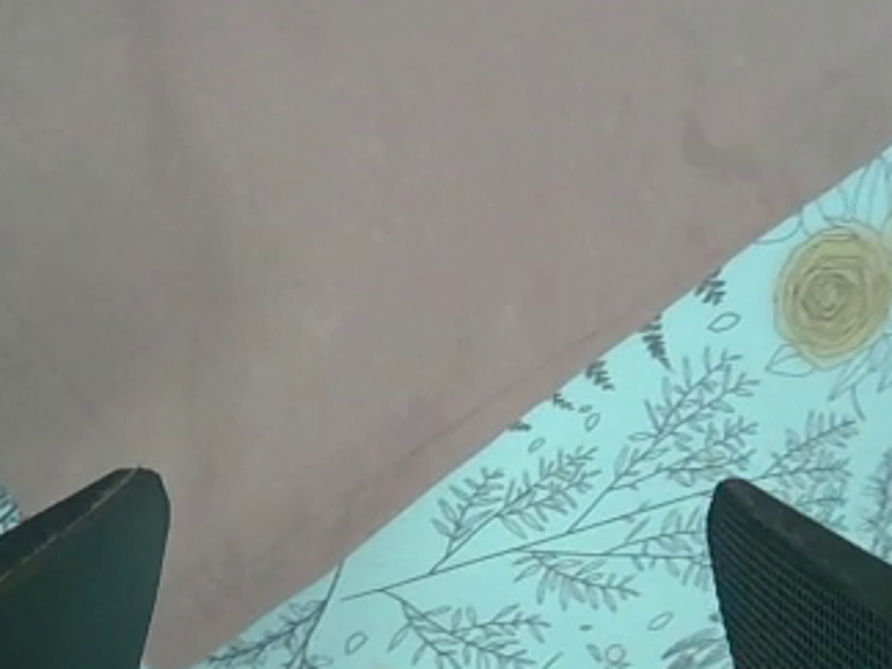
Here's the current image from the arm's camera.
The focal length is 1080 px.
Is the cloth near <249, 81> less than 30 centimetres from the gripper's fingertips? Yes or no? Yes.
